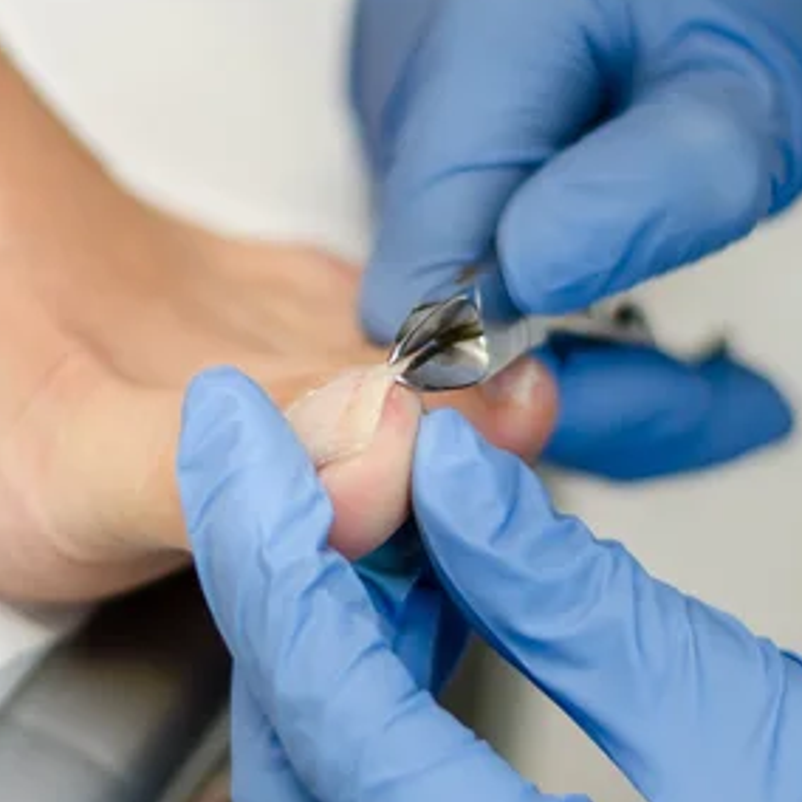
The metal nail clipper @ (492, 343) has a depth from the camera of 369 mm.
